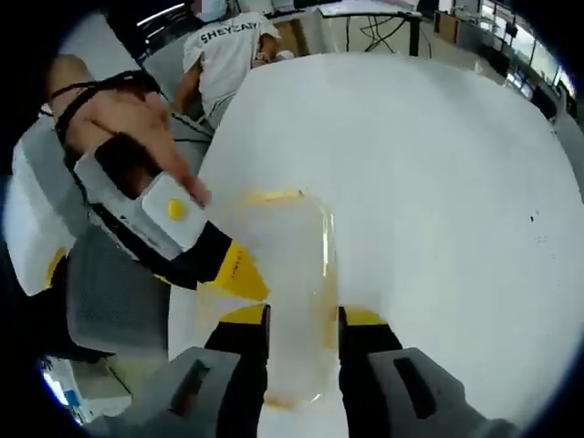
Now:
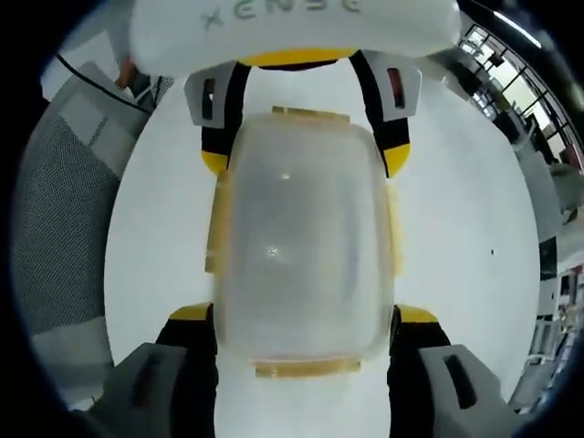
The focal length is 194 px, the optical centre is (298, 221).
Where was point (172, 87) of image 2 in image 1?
[228, 111]
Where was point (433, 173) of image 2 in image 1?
[457, 148]
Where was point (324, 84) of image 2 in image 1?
[351, 91]
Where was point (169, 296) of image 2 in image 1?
hidden
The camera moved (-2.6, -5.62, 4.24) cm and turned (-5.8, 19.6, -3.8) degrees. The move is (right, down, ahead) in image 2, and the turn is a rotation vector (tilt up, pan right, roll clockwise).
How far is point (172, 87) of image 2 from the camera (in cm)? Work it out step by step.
In image 1: (228, 111)
Lens distortion: too large to triangulate
Depth by eye ≈ 22.1 cm
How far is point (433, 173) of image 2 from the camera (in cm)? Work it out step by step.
In image 1: (457, 148)
Lens distortion: too large to triangulate
Depth by eye ≈ 23.3 cm
